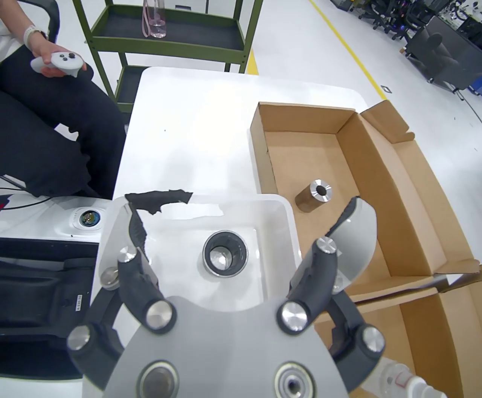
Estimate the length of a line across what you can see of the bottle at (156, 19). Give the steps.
Real span ~ 9.6 cm
Opposite edges: (142, 19), (165, 19)
Span in pixels = 165 - 142 = 23 px
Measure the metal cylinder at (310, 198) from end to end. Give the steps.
Real span ~ 6.2 cm
Opposite edges: (299, 209), (328, 184)
Span in pixels = sqrt((328 - 299)**2 + (209 - 184)**2) = 38 px
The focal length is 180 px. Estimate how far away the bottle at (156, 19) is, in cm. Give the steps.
Distance from the camera = focal length * real span / span in pixels = 180 * 9.6 / 23 = 75.1 cm
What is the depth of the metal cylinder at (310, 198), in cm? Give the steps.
Distance from the camera = focal length * real span / span in pixels = 180 * 6.2 / 38 = 29.4 cm
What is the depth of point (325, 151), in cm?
37.6
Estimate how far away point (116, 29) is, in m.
0.730
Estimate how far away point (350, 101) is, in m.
0.474
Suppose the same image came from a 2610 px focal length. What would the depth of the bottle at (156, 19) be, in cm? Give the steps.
Distance from the camera = focal length * real span / span in pixels = 2610 * 9.6 / 23 = 1089.4 cm
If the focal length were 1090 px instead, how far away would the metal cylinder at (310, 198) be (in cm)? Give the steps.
Distance from the camera = focal length * real span / span in pixels = 1090 * 6.2 / 38 = 177.8 cm
